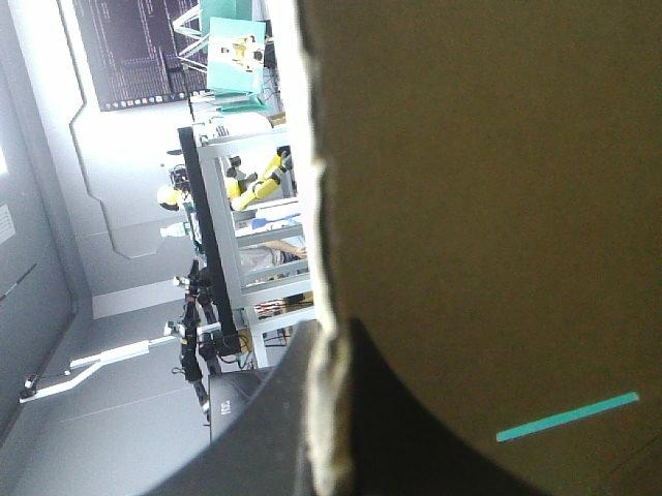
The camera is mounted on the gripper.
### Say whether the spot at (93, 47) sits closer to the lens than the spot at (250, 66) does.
nope

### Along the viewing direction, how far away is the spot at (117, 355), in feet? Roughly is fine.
7 ft

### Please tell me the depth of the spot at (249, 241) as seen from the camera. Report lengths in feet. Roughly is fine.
8 ft

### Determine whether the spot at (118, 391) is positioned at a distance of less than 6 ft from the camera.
nope

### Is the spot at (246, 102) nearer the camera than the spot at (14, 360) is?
yep

